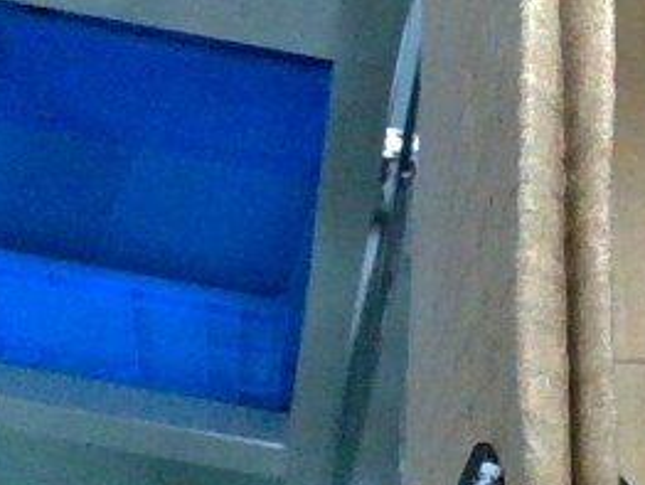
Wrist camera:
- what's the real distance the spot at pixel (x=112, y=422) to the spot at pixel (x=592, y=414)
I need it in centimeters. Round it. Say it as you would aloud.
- ninety centimetres
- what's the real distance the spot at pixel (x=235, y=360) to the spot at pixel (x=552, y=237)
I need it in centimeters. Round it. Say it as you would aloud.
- eighty-three centimetres
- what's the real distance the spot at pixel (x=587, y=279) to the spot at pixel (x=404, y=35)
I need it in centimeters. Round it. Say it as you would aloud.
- fifty-one centimetres
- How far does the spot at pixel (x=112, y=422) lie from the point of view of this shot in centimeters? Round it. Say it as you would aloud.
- ninety-three centimetres
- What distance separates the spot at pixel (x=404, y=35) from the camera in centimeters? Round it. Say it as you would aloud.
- fifty-seven centimetres
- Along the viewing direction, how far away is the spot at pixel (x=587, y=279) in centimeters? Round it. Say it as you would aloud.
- seven centimetres
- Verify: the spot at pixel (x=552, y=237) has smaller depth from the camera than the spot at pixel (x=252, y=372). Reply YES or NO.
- YES
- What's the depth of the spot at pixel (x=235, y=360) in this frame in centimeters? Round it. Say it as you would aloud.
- eighty-nine centimetres
